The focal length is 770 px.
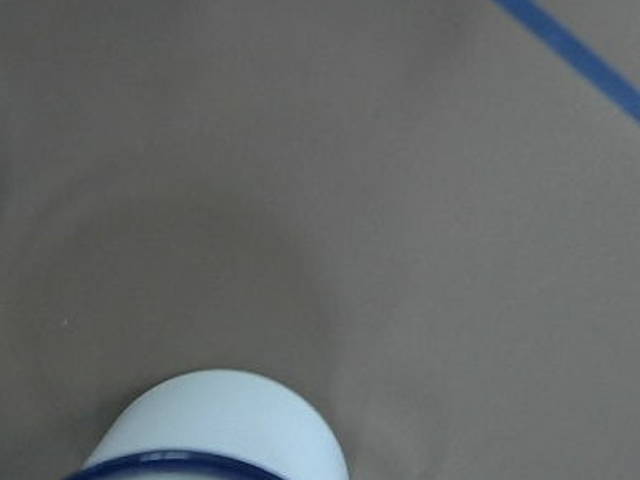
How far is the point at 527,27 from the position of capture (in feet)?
0.947

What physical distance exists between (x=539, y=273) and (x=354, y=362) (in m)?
0.079

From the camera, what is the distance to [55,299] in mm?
303

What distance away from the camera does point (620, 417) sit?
307mm

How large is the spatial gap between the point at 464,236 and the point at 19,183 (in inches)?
6.83

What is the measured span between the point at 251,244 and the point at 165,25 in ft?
0.297

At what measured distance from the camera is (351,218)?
29.8 cm

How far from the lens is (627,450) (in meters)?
0.309

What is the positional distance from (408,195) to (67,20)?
147mm

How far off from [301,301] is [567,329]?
10.4 centimetres

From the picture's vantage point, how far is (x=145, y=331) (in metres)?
0.304

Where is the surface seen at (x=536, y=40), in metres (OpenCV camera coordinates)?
(0.082, -0.076, 0.289)

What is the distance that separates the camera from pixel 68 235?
30.0 centimetres

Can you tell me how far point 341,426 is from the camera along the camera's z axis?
1.011ft

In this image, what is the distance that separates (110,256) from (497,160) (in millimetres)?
154

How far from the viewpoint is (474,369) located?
1.001 feet

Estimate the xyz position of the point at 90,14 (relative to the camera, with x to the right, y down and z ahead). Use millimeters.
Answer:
(-88, -86, 290)

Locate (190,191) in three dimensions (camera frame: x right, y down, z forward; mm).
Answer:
(-50, -19, 297)
